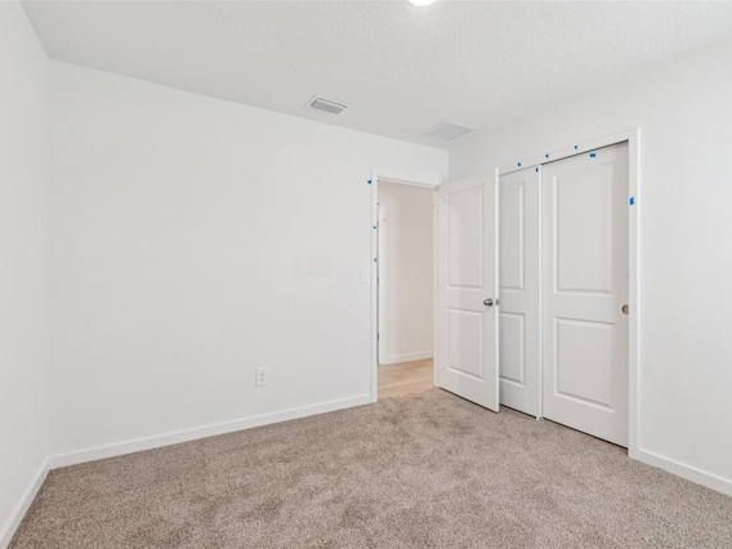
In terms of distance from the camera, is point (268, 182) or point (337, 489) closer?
point (337, 489)

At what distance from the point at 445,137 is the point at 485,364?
2049 mm

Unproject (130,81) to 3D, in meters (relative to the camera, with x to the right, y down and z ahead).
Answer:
(-1.50, -1.23, 2.48)

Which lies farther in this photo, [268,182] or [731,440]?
[268,182]

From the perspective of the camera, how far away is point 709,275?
199cm

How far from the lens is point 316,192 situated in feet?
10.2

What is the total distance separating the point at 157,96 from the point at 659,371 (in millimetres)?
3587

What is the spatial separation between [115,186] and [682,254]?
3.40 metres

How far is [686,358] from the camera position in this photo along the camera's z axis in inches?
81.9

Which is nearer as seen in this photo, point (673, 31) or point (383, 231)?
point (673, 31)

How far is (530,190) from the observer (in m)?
2.98

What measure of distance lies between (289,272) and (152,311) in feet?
3.13

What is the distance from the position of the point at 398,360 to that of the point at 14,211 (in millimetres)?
4019

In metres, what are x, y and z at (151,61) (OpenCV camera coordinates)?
(-1.26, -1.25, 2.28)

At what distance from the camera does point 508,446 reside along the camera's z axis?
8.07 ft

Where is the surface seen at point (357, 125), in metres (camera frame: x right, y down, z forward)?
(-0.07, -1.25, 3.20)

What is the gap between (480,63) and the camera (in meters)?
2.23

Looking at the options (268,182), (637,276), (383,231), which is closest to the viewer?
(637,276)

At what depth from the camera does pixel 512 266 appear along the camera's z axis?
10.4ft

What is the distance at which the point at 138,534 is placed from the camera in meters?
1.70

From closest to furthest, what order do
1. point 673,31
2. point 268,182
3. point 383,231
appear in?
point 673,31 → point 268,182 → point 383,231

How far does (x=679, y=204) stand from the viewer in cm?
210

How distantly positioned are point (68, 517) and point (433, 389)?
2.79 m
